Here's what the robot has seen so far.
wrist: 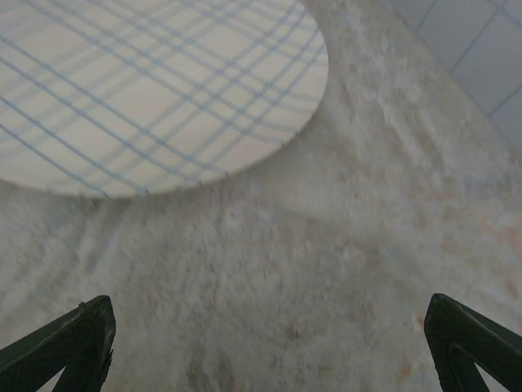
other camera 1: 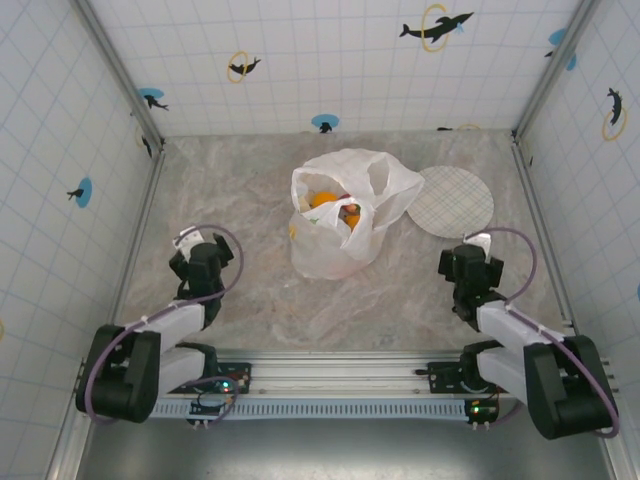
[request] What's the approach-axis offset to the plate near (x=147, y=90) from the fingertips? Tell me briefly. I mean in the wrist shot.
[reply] Approximately 13.1 centimetres.
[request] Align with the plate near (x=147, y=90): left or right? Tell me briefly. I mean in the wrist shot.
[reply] Left, I think.
